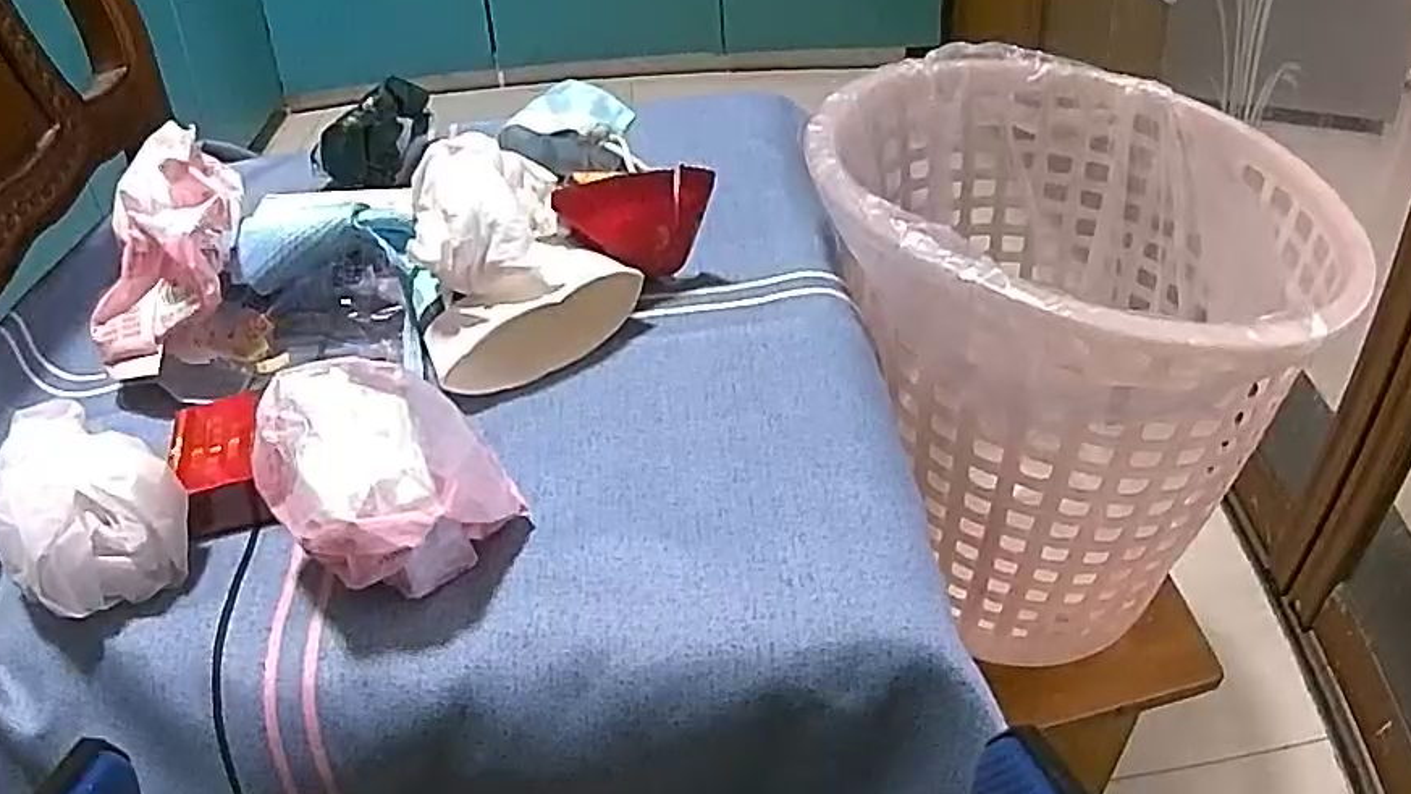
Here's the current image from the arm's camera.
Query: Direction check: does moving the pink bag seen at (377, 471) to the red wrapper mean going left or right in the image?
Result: Right
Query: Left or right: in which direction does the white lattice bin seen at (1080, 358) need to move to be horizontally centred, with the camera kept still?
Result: Left
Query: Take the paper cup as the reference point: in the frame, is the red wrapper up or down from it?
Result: Up
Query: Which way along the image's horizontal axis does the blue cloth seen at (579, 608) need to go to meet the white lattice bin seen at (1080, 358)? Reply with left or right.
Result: Right
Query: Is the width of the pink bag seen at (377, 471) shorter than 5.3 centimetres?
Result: No
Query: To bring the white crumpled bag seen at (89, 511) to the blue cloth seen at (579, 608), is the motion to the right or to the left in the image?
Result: Right
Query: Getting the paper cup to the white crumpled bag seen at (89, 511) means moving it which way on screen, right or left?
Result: Left
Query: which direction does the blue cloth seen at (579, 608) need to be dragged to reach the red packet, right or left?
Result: Left
